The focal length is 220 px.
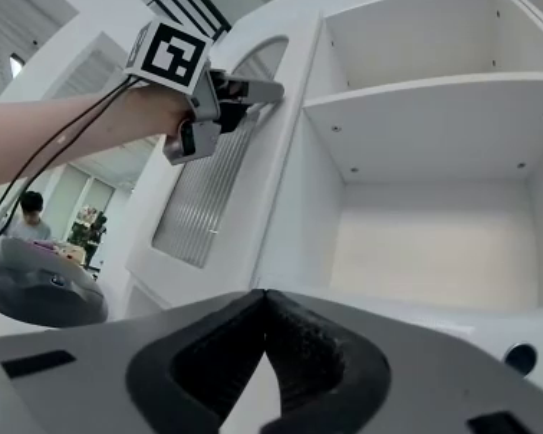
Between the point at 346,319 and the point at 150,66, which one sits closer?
the point at 346,319

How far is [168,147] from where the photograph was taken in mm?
257

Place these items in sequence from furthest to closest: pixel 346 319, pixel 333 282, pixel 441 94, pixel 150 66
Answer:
pixel 333 282 → pixel 441 94 → pixel 150 66 → pixel 346 319

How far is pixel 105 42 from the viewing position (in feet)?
3.126

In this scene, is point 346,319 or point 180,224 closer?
point 346,319

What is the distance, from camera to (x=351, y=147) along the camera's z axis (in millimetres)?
349

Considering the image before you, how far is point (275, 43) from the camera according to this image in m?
0.425

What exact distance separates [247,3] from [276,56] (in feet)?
11.415

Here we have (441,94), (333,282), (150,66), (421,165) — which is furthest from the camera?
(333,282)

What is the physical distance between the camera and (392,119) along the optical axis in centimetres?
26.3

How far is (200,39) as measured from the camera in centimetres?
17.0

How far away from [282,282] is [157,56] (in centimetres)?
26.2

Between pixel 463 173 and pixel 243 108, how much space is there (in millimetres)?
409

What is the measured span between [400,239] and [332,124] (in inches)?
9.91

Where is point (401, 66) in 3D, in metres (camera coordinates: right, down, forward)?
(0.341, -0.376, 0.426)

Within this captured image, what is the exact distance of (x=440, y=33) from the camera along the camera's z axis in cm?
30.9

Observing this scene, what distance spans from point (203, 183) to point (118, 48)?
1548mm

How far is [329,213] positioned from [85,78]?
2.574m

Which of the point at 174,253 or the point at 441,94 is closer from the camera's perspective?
the point at 441,94

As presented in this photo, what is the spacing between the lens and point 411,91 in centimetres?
20.9

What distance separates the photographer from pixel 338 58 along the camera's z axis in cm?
43.7

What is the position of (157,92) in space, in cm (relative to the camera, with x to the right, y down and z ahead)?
(-12.7, -13.3, 19.8)

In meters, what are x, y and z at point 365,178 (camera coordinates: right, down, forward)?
(0.201, -0.077, 0.436)
